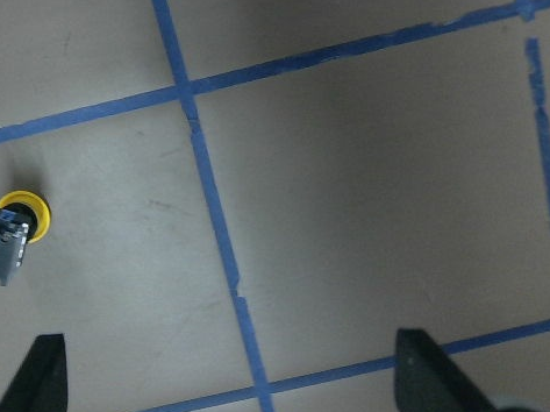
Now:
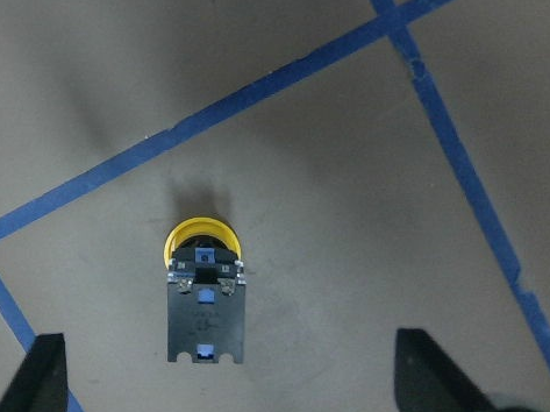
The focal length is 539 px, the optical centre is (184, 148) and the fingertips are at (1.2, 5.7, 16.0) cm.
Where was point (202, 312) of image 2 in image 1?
out of view
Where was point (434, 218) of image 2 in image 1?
[187, 232]
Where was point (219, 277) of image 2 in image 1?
[5, 230]
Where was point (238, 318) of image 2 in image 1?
[10, 258]
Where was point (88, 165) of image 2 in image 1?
out of view
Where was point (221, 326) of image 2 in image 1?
out of view
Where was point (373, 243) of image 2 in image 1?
[141, 239]
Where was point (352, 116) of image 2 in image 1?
[145, 149]
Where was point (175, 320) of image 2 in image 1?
out of view
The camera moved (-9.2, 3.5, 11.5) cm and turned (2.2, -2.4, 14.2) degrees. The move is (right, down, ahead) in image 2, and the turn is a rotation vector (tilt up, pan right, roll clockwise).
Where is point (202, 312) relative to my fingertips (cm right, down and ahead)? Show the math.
Same point in image 1: out of view, so can't triangulate
Depth by eye ≈ 20.5 cm
Right of the camera = (x − centre x) × depth / focal length = (202 − 184) × 20.5 / 539 = 0.7 cm
Down from the camera = (y − centre y) × depth / focal length = (312 − 148) × 20.5 / 539 = 6.2 cm
Offset = (right, down, depth) − fingertips = (0.7, 6.2, 20.5) − (1.2, 5.7, 16.0) = (-0.5, 0.5, 4.5) cm
Between the fingers? no
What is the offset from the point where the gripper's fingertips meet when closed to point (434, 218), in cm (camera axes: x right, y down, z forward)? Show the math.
Same point in image 1: (187, 232)
Lens distortion: small
With the camera's turn undone = (187, 232) rotated by (-2.2, 2.4, -14.2) degrees = (233, 247)
Shift in x = 233 − 434 = -201 px
Pixels from centre = 233 − 184 = 49 px
Depth = (focal length × move right − pixels from centre × move ahead) / shift = (539 × (-9.2) − 49 × 11.5) / (-201) = (-4958.8 − 563.5) / (-201) = -5522.3 / (-201) = 27.5 cm
Right of the camera = (x − centre x) × depth / focal length = (434 − 184) × 27.5 / 539 = 12.8 cm
Down from the camera = (y − centre y) × depth / focal length = (218 − 148) × 27.5 / 539 = 3.6 cm
Offset = (right, down, depth) − fingertips = (12.8, 3.6, 27.5) − (1.2, 5.7, 16.0) = (11.6, -2.1, 11.5) cm
Between the fingers? no
